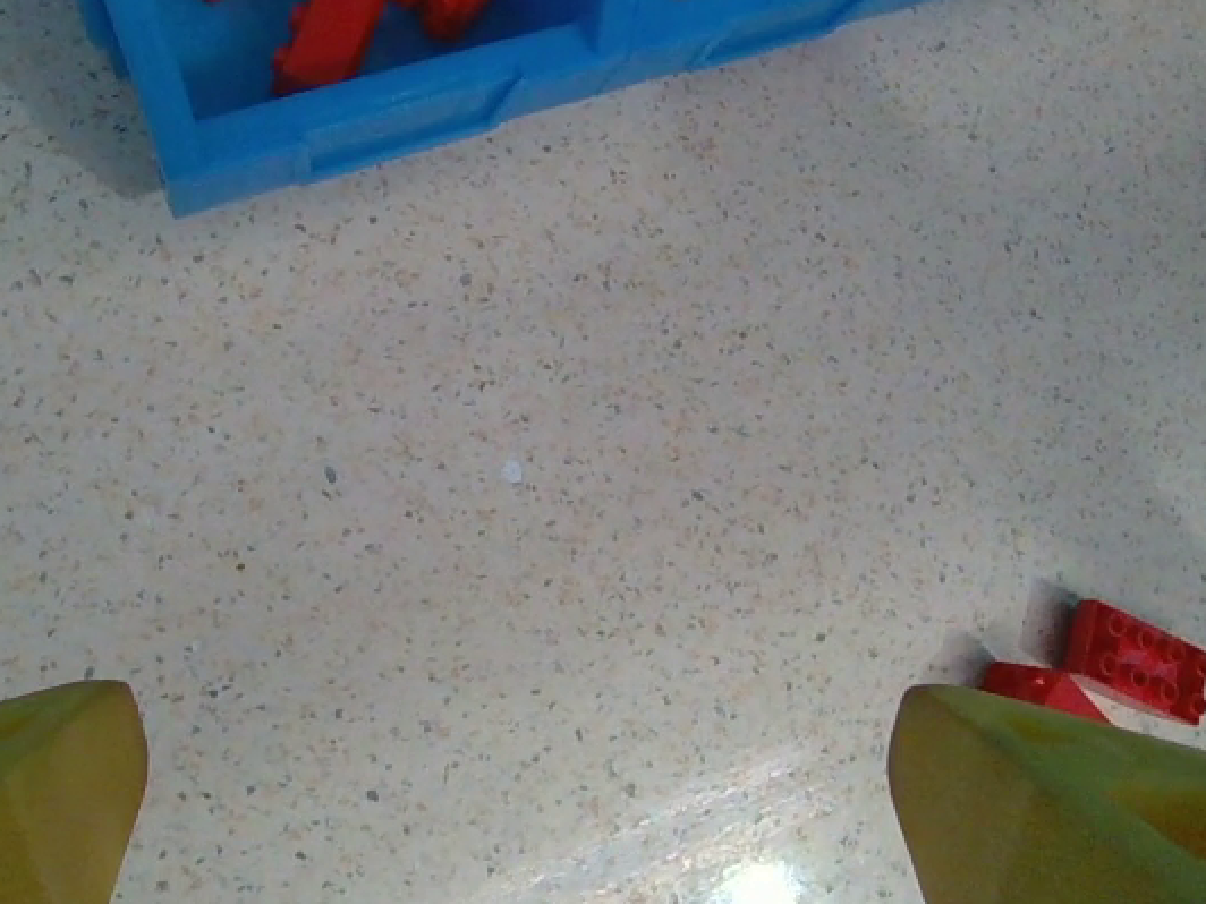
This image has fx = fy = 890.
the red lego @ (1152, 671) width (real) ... 3 centimetres
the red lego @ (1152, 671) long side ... 6 centimetres
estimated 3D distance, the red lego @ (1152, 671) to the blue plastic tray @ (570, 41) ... 34 centimetres
